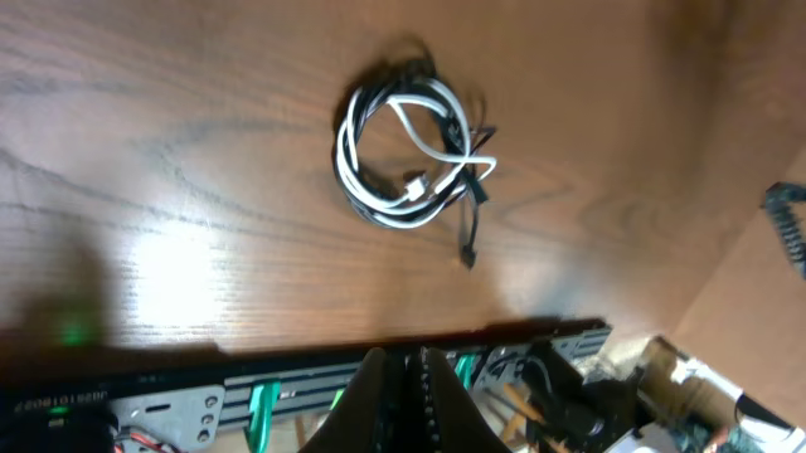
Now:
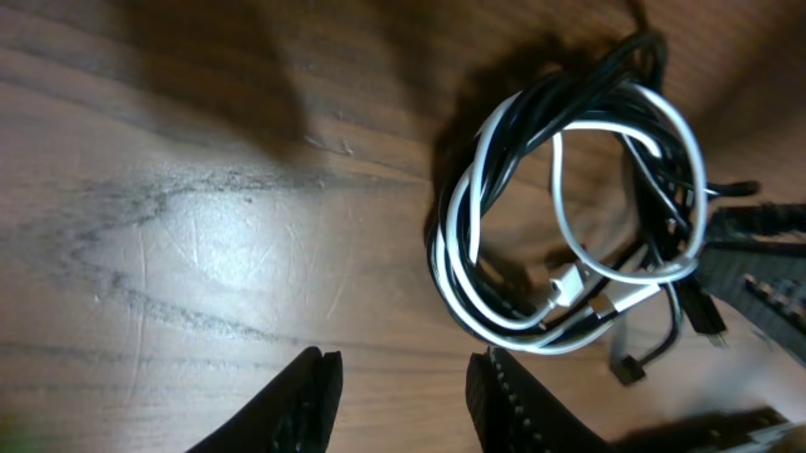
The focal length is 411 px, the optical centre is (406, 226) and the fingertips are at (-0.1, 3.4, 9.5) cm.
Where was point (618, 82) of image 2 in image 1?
[417, 78]
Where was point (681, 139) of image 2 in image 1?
[452, 108]
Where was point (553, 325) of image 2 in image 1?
[407, 207]
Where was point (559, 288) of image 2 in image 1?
[409, 190]
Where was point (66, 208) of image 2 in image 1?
[161, 132]
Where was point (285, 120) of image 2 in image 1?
[257, 95]
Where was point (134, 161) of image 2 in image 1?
[191, 110]
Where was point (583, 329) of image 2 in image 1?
[425, 210]
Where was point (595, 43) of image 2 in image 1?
[404, 62]
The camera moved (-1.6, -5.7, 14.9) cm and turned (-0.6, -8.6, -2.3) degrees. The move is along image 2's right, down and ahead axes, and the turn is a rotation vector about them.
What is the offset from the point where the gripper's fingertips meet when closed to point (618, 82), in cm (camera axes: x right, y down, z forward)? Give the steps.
Match in image 1: (417, 78)
Lens distortion: small
Corrected for the turn = (417, 78) rotated by (0.6, 8.6, 2.3) degrees = (486, 72)
Parallax in x = 486 - 618 = -132 px
Pixels from centre = 486 - 406 = 80 px
Depth = (focal length × move right - pixels from centre × move ahead) / parallax = (411 × (-1.6) - 80 × 14.9) / (-132) = (-657.6 - 1192) / (-132) = -1849.6 / (-132) = 14.0 cm
Right of the camera = (x - centre x) × depth / focal length = (618 - 406) × 14.0 / 411 = 7.2 cm
Down from the camera = (y - centre y) × depth / focal length = (82 - 226) × 14.0 / 411 = -4.9 cm
Offset = (right, down, depth) - fingertips = (7.2, -4.9, 14.0) - (-0.1, 3.4, 9.5) = (7.3, -8.3, 4.5) cm
Between the fingers? no
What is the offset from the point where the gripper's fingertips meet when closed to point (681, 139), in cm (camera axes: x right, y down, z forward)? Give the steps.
Match in image 1: (452, 108)
Lens distortion: small
Corrected for the turn = (452, 108) rotated by (0.6, 8.6, 2.3) degrees = (521, 103)
Parallax in x = 521 - 681 = -160 px
Pixels from centre = 521 - 406 = 115 px
Depth = (focal length × move right - pixels from centre × move ahead) / parallax = (411 × (-1.6) - 115 × 14.9) / (-160) = (-657.6 - 1713.5) / (-160) = -2371.1 / (-160) = 14.8 cm
Right of the camera ≈ 10.1 cm
Down from the camera ≈ -3.2 cm
Offset = (right, down, depth) - fingertips = (10.1, -3.2, 14.8) - (-0.1, 3.4, 9.5) = (10.2, -6.6, 5.3) cm
Between the fingers? no
